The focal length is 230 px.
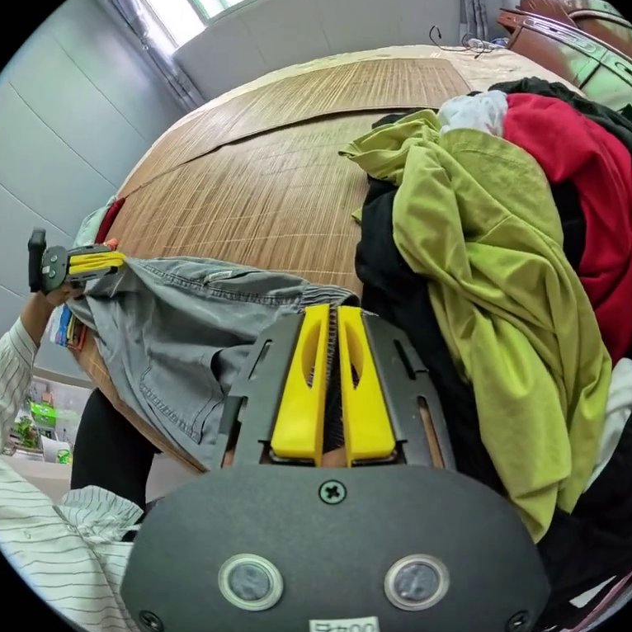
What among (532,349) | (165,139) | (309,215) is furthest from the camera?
(165,139)

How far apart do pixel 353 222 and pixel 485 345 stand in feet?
0.793

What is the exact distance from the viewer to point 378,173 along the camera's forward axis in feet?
0.944

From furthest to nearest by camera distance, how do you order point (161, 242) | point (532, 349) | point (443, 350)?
point (161, 242)
point (443, 350)
point (532, 349)

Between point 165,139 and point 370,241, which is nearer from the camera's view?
point 370,241

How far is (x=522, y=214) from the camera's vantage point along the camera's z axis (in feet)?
0.363

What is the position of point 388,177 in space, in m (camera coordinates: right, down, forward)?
(0.096, -0.192, 0.276)

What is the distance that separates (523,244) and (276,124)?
2.210ft

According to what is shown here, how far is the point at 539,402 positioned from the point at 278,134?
0.683 m

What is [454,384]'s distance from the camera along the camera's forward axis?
0.149 m

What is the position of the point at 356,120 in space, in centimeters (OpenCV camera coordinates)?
(7.8, -43.5, 39.8)

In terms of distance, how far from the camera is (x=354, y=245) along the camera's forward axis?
11.41 inches

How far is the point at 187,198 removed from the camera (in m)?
0.522

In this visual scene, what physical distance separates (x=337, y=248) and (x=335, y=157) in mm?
217

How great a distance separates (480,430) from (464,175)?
18.9cm

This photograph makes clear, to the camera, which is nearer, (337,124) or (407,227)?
(407,227)

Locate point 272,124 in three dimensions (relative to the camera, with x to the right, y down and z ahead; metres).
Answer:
(-0.135, -0.533, 0.515)

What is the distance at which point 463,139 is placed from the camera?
0.135 m

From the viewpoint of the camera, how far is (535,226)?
10.5 centimetres

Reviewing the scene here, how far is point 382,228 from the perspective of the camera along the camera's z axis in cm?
23.9

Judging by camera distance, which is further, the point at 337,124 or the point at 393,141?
the point at 337,124

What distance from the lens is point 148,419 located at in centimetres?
27.3

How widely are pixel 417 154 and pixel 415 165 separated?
0.62 inches
